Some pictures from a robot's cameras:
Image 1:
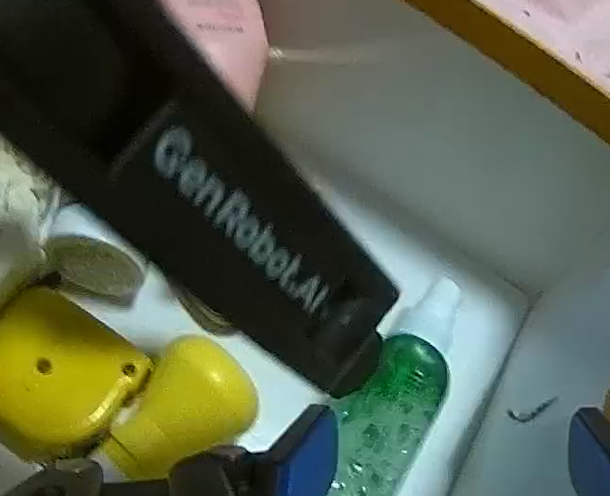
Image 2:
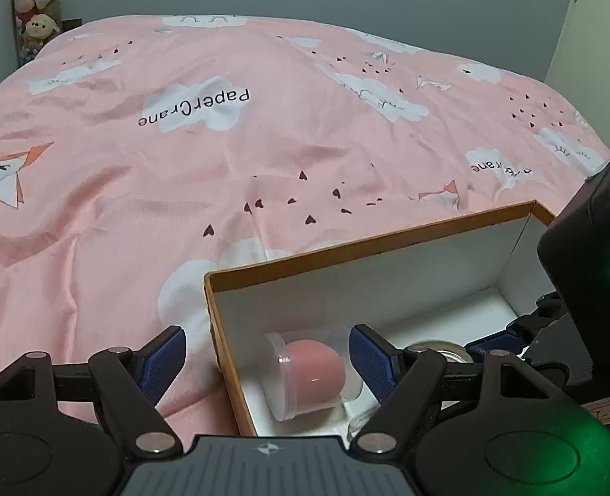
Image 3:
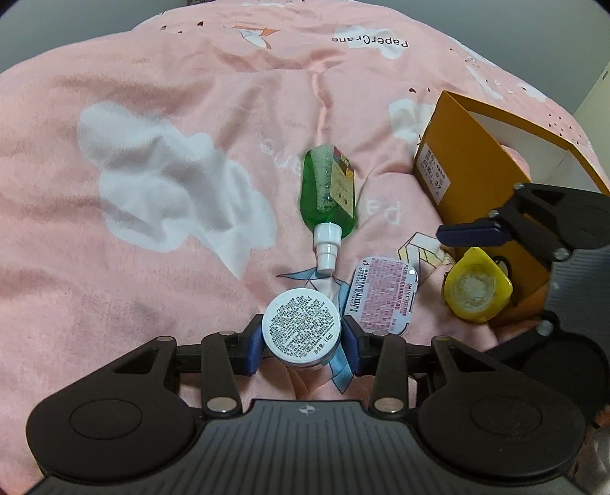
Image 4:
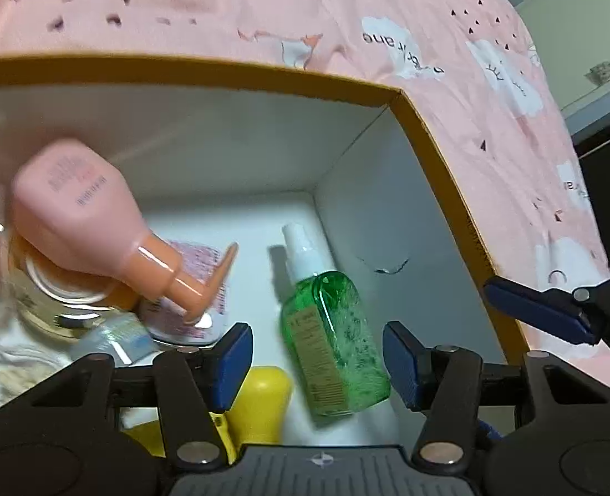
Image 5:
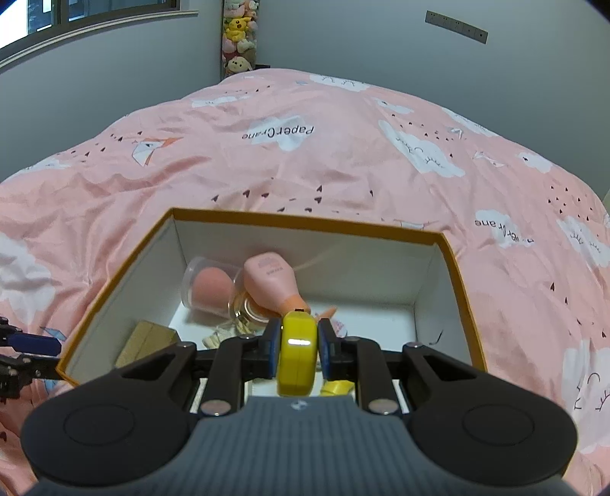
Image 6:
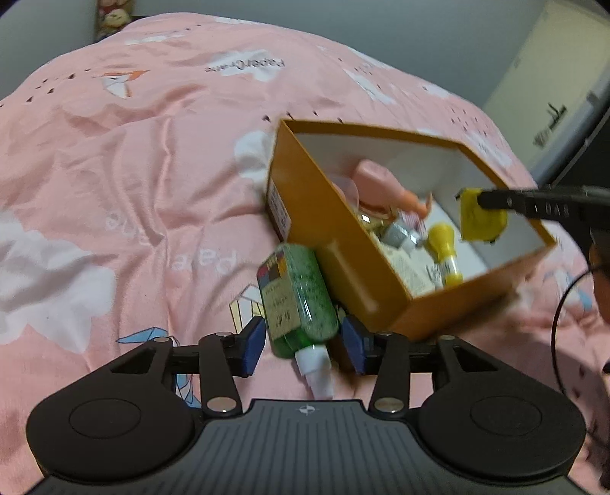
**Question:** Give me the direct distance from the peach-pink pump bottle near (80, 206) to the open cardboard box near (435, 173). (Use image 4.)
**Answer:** 0.176m

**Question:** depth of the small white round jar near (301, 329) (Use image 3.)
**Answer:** 0.131m

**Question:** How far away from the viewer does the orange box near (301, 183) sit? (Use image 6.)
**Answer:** 0.234m

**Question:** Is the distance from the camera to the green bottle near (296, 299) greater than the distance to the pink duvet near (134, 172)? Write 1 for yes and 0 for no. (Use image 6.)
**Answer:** 0

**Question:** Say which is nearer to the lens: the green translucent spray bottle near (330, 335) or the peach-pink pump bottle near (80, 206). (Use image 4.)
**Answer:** the peach-pink pump bottle

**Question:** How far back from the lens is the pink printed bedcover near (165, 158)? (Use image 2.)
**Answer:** 0.433m

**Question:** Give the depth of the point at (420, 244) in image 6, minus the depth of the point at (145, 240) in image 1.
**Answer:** 0.276m

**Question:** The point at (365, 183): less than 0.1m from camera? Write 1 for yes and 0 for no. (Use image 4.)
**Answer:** 0

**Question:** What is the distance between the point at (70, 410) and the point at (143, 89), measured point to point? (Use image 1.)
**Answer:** 0.175m

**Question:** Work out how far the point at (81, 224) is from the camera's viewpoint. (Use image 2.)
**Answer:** 0.313m

